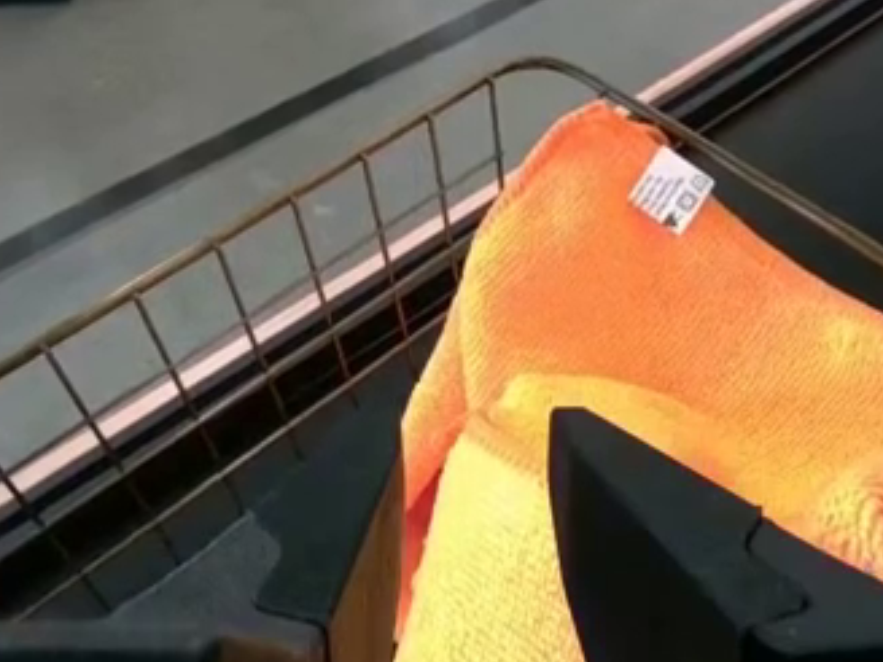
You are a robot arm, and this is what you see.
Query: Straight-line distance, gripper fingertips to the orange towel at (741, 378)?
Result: about 7.2 inches
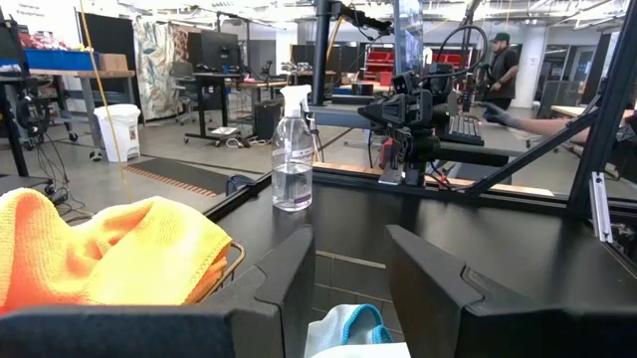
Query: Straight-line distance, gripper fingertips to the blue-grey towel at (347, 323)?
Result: about 6.5 inches
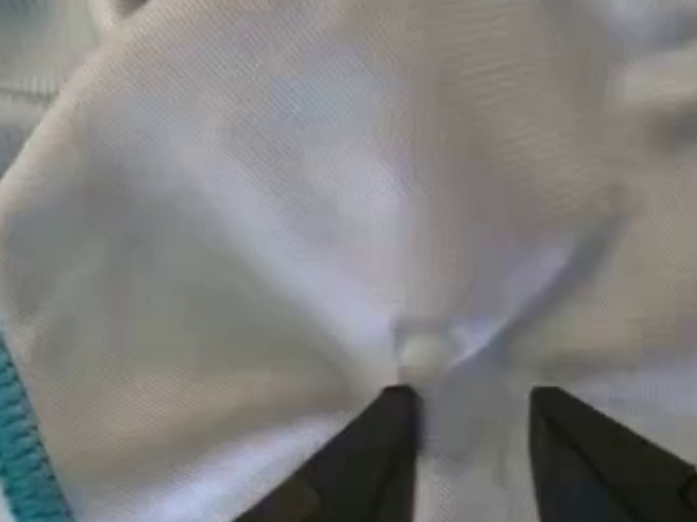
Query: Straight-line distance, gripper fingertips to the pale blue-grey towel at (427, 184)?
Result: about 1.5 inches
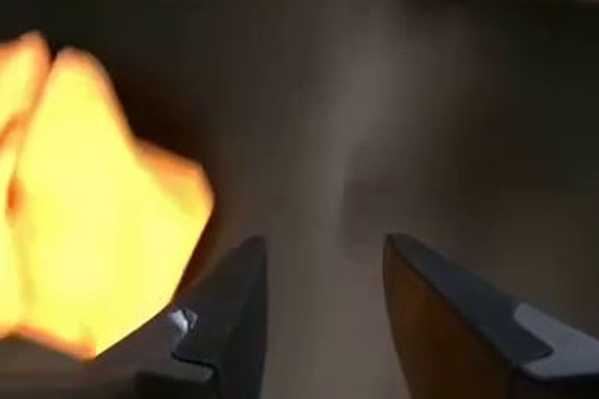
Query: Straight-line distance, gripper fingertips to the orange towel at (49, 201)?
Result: about 8.0 inches
